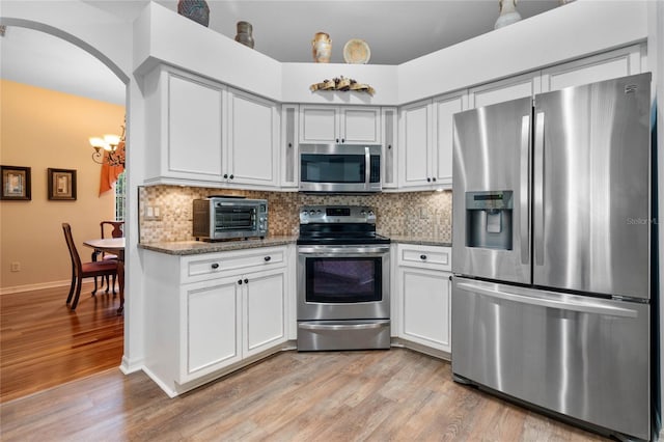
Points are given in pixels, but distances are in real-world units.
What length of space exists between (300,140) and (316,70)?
653mm

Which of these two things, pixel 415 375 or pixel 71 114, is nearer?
pixel 415 375

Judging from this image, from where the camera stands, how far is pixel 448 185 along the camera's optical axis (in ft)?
9.00

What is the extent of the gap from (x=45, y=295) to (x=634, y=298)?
6257 millimetres

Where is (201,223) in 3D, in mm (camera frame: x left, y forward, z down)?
(1004, 2459, 20)

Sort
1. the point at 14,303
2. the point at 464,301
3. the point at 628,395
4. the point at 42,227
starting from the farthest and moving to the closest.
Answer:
the point at 42,227
the point at 14,303
the point at 464,301
the point at 628,395

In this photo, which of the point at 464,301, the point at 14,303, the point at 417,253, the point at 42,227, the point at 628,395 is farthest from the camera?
the point at 42,227

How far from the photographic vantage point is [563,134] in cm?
174

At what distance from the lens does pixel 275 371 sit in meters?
2.37

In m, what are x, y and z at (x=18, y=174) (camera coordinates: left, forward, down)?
(4.58, 4.66, -0.67)

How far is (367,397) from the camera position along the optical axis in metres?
2.03

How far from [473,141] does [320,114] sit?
1.45m

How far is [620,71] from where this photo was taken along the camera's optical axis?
203cm

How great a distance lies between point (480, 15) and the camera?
2.81 metres

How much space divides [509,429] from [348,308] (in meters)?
1.32

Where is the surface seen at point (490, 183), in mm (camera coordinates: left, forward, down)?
(-998, 2012, -239)

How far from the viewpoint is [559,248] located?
5.75 feet

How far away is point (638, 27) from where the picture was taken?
193 cm

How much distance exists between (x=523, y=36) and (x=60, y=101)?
20.6 feet

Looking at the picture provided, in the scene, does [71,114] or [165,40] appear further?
[71,114]

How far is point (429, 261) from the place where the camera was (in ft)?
8.37

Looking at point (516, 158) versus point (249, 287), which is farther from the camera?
point (249, 287)

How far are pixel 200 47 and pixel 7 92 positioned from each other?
430 centimetres
